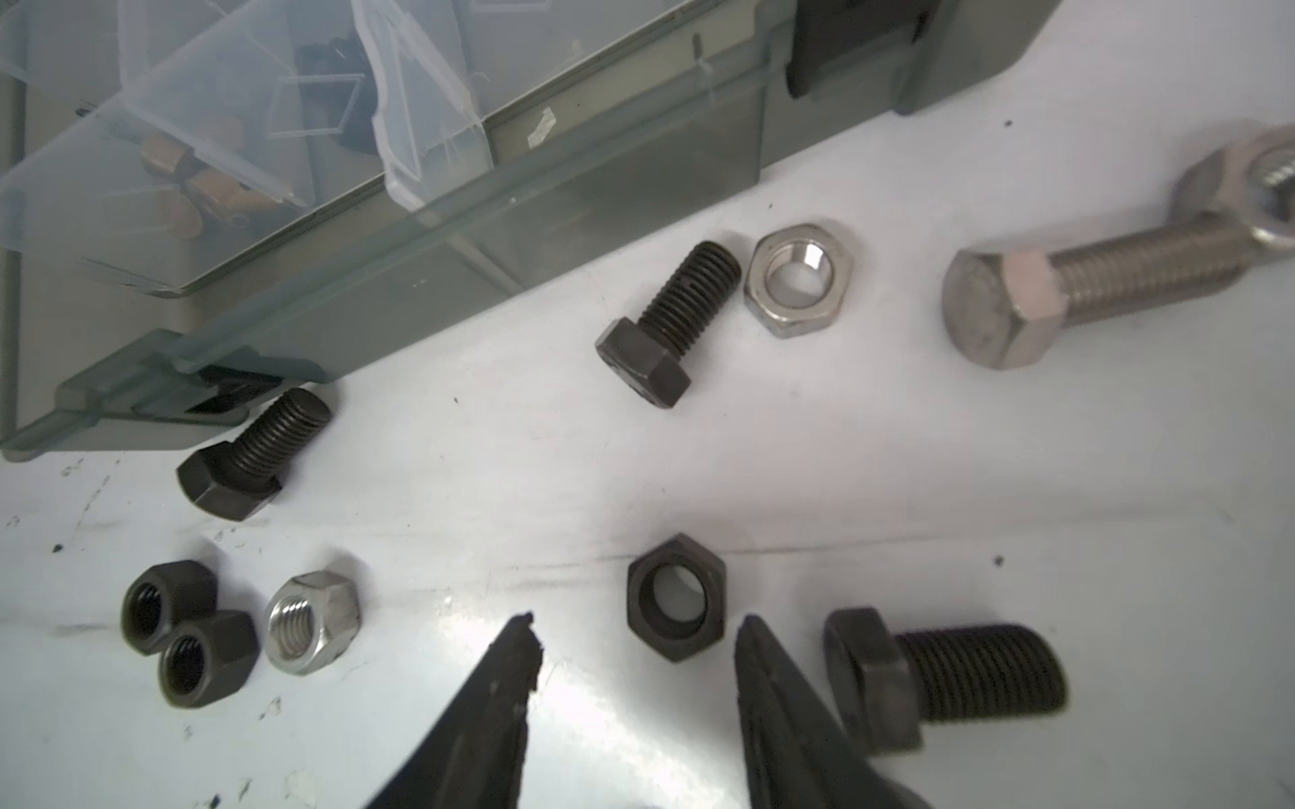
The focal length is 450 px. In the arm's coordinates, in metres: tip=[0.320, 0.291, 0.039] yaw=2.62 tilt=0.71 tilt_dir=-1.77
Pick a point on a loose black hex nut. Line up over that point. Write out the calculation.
Loose black hex nut: at (676, 605)
Spot straight below the gripper: (642, 618)
Offset right in the picture ~ 0.007 m
Offset up in the picture ~ 0.000 m
Picture right, in the arm's axes = (cos(yaw), sin(yaw)) = (cos(2.62), sin(2.62)) = (-0.867, 0.498)
Picture up, in the arm's axes = (-sin(yaw), cos(yaw)) = (-0.498, -0.867)
Move = offset right * picture right + offset up * picture up = 0.007 * (-0.867, 0.498) + 0.000 * (-0.498, -0.867) = (-0.006, 0.003) m
Target = tip + move = (0.320, 0.291) + (-0.006, 0.003) = (0.314, 0.294) m
Length of the move = sqrt((-0.006)**2 + 0.003**2) = 0.007 m
Lined up before the move (within 0.02 m)? 0.007 < 0.02, so yes
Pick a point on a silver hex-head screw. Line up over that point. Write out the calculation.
Silver hex-head screw: at (1051, 287)
Spot straight below the gripper: (642, 618)
Offset right in the picture ~ 0.086 m
Offset up in the picture ~ 0.065 m
Picture right, in the arm's axes = (cos(yaw), sin(yaw)) = (cos(2.62), sin(2.62)) = (-0.867, 0.498)
Picture up, in the arm's axes = (-sin(yaw), cos(yaw)) = (-0.498, -0.867)
Move = offset right * picture right + offset up * picture up = 0.086 * (-0.867, 0.498) + 0.065 * (-0.498, -0.867) = (-0.107, -0.014) m
Target = tip + move = (0.320, 0.291) + (-0.107, -0.014) = (0.213, 0.277) m
Length of the move = sqrt((-0.107)**2 + (-0.014)**2) = 0.108 m
Lined up before the move (within 0.02 m)? 0.108 >= 0.02, so no
